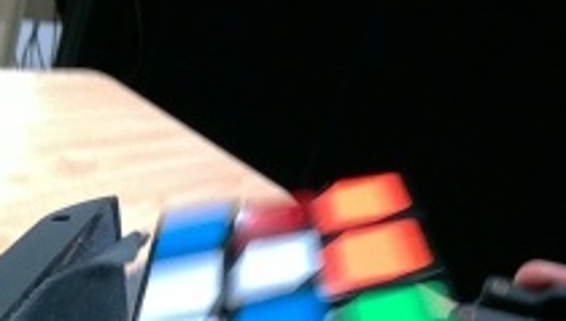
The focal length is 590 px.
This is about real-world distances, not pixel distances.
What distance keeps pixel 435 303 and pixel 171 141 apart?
0.511 m

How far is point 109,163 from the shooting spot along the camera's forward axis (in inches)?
19.81

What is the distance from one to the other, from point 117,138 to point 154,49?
103.9 centimetres

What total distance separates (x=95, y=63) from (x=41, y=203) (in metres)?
1.234

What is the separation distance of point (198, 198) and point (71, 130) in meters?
0.132

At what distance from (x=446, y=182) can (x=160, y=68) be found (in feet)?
2.610

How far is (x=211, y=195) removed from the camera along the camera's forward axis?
52.3 centimetres

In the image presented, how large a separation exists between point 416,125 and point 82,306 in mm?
1116

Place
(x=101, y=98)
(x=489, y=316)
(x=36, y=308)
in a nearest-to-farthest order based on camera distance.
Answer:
(x=36, y=308)
(x=489, y=316)
(x=101, y=98)

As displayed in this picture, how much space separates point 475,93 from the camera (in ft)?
3.584

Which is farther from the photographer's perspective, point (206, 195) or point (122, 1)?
point (122, 1)

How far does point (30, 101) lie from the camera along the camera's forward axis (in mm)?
553

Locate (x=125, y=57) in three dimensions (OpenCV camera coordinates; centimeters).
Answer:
(-41.7, -26.8, 159.5)

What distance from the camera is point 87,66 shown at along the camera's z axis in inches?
61.45

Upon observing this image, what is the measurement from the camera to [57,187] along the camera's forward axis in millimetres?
434

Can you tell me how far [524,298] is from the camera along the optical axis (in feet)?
0.582

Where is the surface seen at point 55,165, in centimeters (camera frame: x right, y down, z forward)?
(-17.8, 0.5, 46.3)

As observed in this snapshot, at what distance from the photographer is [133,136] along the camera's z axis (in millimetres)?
572

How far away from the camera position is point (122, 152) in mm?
531

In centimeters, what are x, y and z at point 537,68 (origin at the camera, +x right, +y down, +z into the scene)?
(44.6, -15.9, 103.4)

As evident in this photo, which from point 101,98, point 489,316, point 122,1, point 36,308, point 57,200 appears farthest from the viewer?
point 122,1

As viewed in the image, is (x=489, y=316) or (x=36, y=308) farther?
(x=489, y=316)

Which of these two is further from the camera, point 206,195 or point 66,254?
point 206,195
